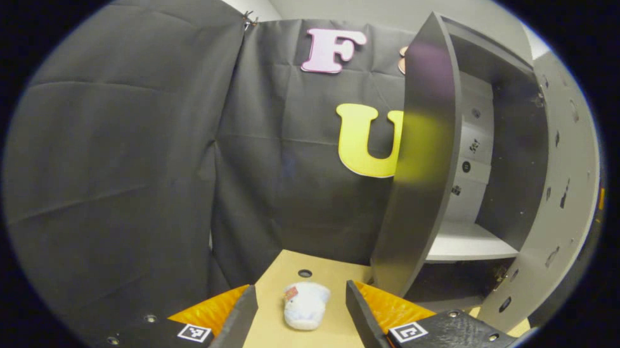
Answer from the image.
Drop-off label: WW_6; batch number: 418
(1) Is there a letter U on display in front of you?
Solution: Yes, there is.
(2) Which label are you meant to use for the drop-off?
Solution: The drop-off label is WW_6.
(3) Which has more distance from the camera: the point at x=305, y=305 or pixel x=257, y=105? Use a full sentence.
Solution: Of the pair pixel x=257, y=105 and the point at x=305, y=305, the one farther out is pixel x=257, y=105.
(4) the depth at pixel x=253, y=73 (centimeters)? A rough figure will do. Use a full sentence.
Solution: Pixel x=253, y=73 has a depth from the camera of 79 centimetres.
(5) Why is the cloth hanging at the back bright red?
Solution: It isn't red; it's black.
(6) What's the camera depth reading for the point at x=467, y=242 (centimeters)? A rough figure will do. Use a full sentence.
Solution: From the viewpoint of this photo, the point at x=467, y=242 is 37 centimetres away.
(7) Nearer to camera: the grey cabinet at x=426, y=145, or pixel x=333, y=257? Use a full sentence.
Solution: From the camera's viewpoint, the closer of the grey cabinet at x=426, y=145 and pixel x=333, y=257 is the grey cabinet at x=426, y=145.
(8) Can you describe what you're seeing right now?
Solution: My two gripper fingers are on either side of a small whitish object on a light wood-coloured surface, with a grey cabinet on the right and colourful letters on a black cloth behind.
